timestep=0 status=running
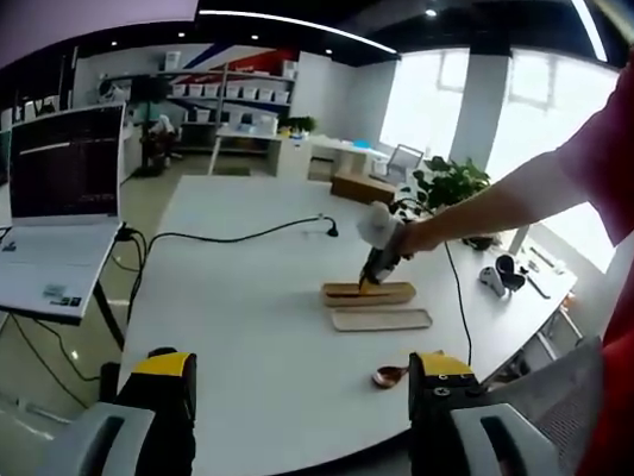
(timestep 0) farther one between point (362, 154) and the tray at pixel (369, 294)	point (362, 154)
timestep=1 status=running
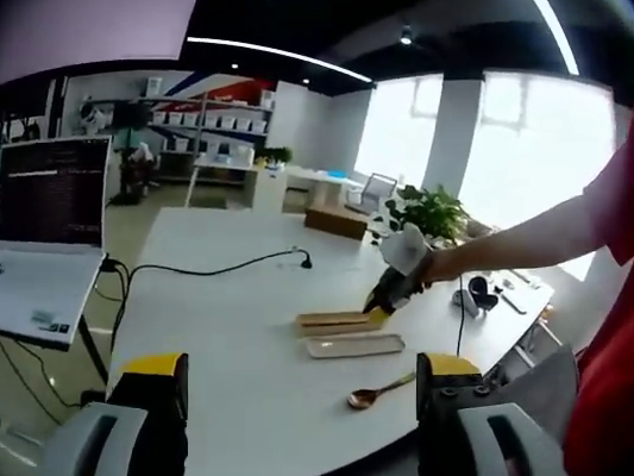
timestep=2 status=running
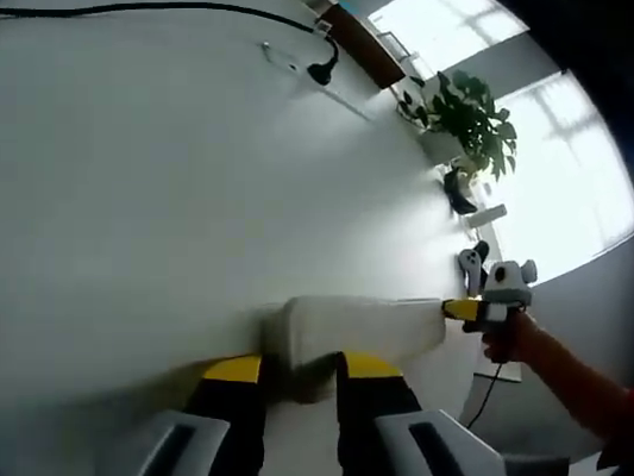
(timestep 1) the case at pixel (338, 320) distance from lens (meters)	0.58
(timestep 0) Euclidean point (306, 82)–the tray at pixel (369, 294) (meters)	5.91
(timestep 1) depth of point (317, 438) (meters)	0.29
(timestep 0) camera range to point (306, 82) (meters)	5.09
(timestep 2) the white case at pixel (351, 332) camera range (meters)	0.14
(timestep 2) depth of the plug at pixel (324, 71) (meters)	0.29
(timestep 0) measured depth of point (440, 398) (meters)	0.07
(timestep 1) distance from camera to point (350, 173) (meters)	4.92
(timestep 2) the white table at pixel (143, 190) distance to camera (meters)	0.10
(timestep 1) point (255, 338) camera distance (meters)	0.48
